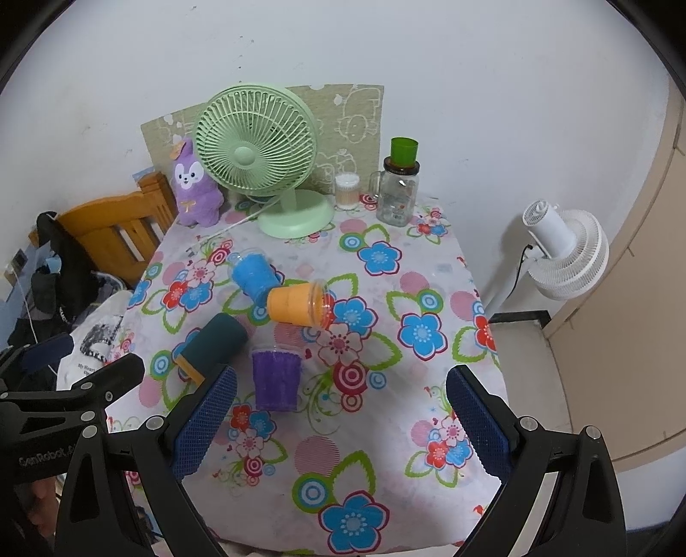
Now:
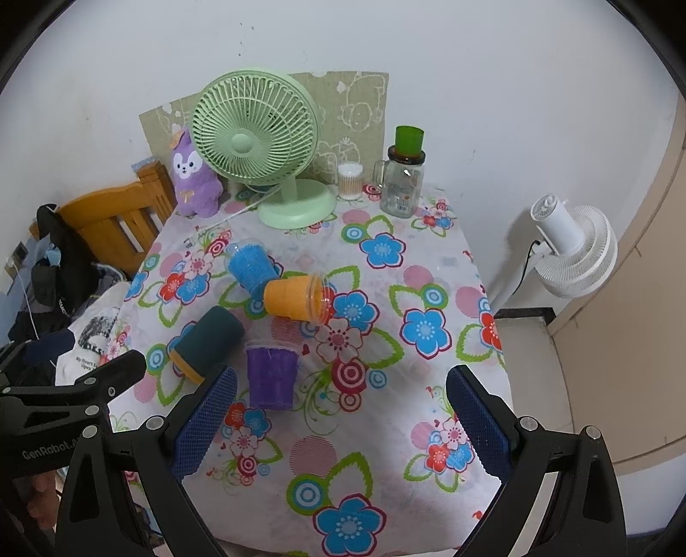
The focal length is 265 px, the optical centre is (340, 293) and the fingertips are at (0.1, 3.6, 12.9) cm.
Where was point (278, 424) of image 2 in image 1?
[282, 425]
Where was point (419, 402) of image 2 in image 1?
[417, 401]
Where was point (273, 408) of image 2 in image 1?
[277, 409]
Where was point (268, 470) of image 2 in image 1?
[273, 470]
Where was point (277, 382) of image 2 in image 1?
[281, 385]
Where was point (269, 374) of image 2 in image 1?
[274, 377]
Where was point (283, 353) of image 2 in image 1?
[286, 356]
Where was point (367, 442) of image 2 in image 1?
[369, 441]
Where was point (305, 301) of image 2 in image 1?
[307, 307]
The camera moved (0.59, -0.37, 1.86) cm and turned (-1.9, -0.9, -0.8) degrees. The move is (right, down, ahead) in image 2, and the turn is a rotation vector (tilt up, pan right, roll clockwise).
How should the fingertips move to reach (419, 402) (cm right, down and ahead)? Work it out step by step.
Match in image 1: (417, 401)
Lens distortion: too large to triangulate
Estimated depth ≈ 32.3 cm
Right of the camera ≈ 10.5 cm
Down from the camera ≈ 14.6 cm
From the fingertips = (right, down, depth) − fingertips = (10.5, 14.6, 32.3) − (0.1, 3.6, 12.9) = (10.4, 11.0, 19.4) cm
Would the fingertips close on that exact spot? no
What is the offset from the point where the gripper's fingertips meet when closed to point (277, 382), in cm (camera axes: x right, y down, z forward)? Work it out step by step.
Match in image 1: (281, 385)
Lens distortion: small
Corrected for the turn = (281, 385) rotated by (1.9, 0.9, 0.8) degrees = (285, 374)
Parallax in x = 285 − 277 = 8 px, too small to triangulate
Estimated depth ≈ 29.0 cm
Right of the camera ≈ -7.4 cm
Down from the camera ≈ 10.4 cm
From the fingertips = (right, down, depth) − fingertips = (-7.4, 10.4, 29.0) − (0.1, 3.6, 12.9) = (-7.5, 6.8, 16.1) cm
Would the fingertips close on that exact spot? no
